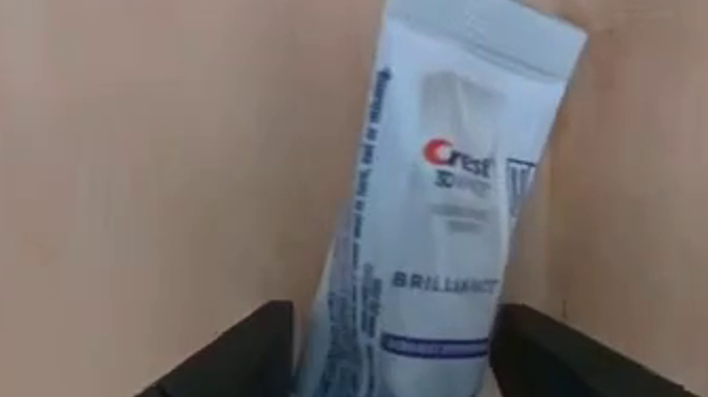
Is point 303,81 at less than 19cm from the camera? (yes/no)
Yes.
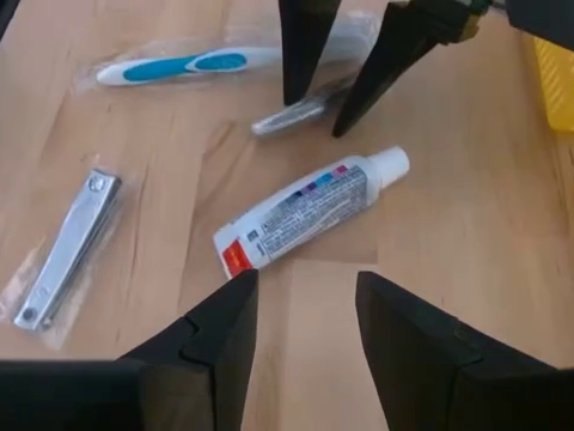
Is point 31,68 at less than 11cm from the camera? (yes/no)
No.
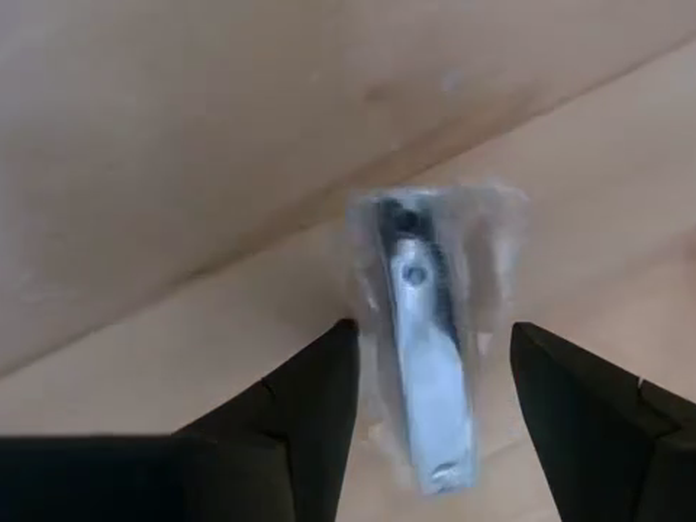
Is point 28,161 at less than 4.1cm from the camera? (yes/no)
No.
